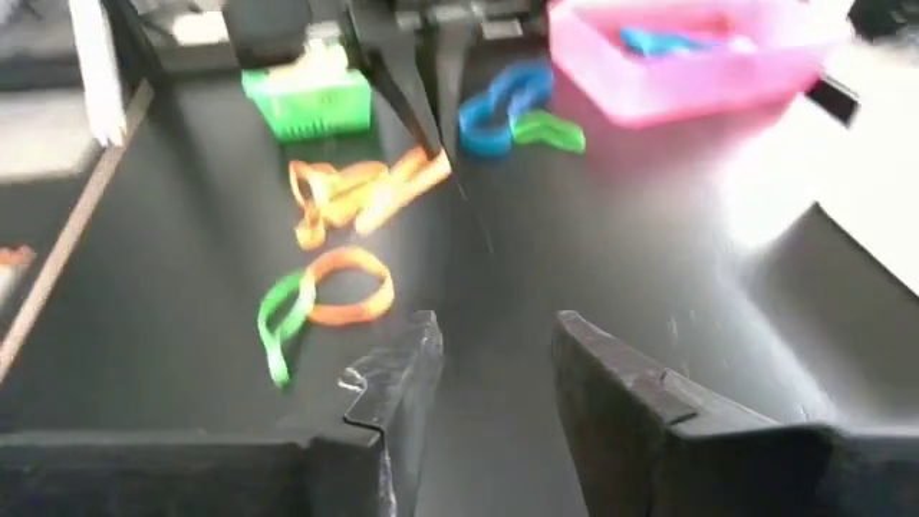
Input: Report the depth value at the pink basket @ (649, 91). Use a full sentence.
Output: The pink basket has a depth from the camera of 42.5 cm.
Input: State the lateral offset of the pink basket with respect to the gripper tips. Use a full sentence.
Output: The off-center distance of the pink basket from the gripper centerline is 16.5 cm right.
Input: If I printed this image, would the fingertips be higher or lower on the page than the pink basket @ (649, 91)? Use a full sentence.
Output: The fingertips are lower in the image.
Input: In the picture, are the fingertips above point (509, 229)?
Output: No.
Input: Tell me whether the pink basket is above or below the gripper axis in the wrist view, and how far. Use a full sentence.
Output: From the hand camera's perspective, the pink basket is offset from the gripper centerline by 4.7 cm up.
